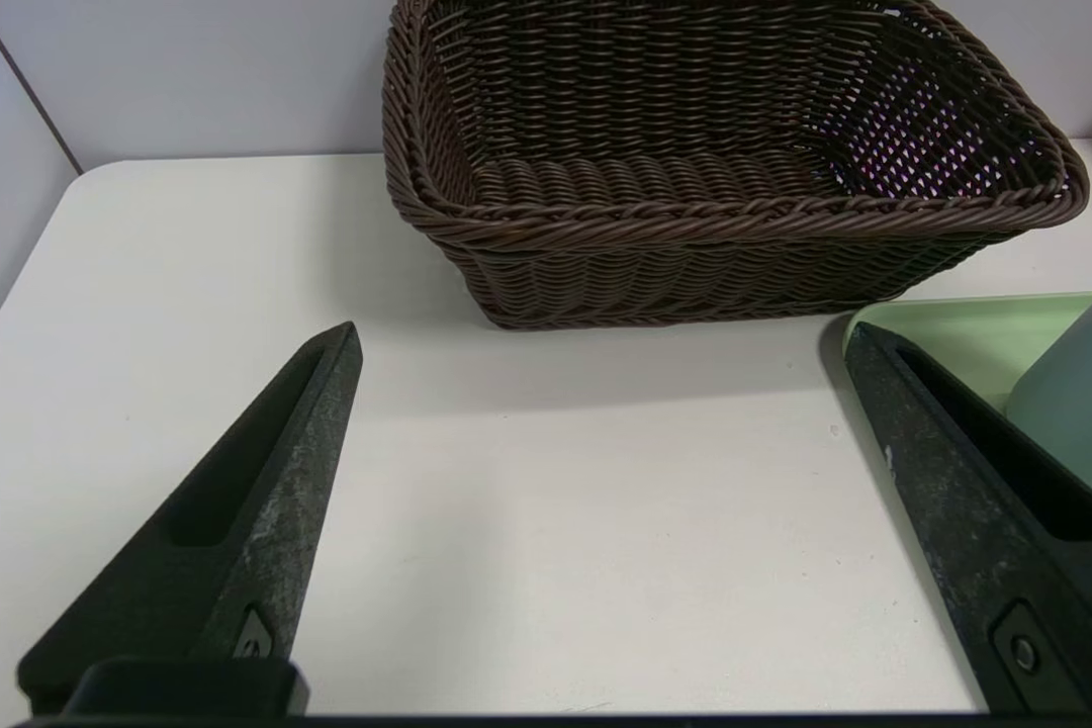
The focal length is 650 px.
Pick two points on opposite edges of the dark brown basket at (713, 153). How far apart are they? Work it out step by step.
Actual size ≈ 29.1 cm
Opposite edges: (385, 165), (1084, 165)
Apparent size = 1084 − 385 = 699 px
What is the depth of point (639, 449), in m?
0.294
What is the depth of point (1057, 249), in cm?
38.8
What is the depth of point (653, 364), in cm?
32.3
